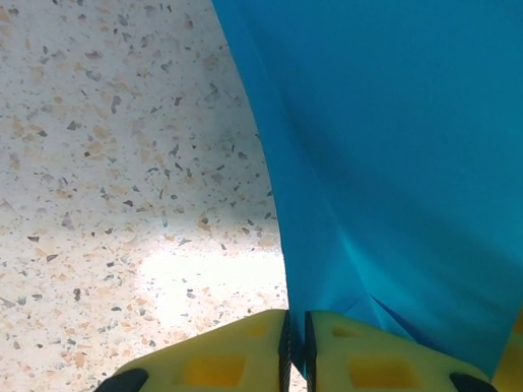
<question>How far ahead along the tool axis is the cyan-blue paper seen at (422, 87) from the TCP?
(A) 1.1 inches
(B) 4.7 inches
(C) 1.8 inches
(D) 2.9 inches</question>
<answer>C</answer>
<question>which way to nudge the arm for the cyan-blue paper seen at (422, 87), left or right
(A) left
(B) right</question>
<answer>B</answer>
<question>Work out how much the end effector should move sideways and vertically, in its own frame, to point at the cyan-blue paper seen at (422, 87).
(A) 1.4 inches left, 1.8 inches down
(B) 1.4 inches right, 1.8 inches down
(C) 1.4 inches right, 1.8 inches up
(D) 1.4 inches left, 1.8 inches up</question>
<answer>C</answer>
